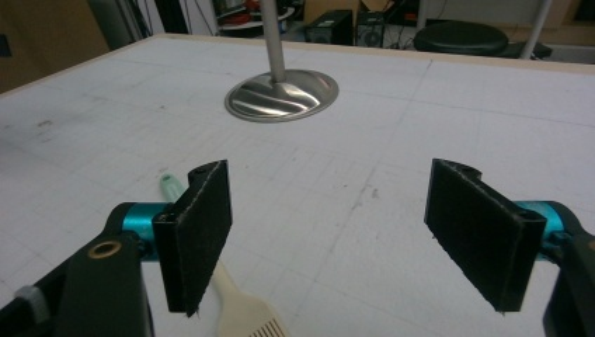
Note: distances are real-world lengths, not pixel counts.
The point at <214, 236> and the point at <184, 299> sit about 2.0 centimeters from each other.
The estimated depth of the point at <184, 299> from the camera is 6.9 centimeters.
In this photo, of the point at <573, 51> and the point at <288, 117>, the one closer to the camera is the point at <288, 117>.
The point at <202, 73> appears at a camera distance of 48.5 centimeters.
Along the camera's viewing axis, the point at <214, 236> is 8.6 centimeters out.
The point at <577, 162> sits 24.4 centimeters from the camera.
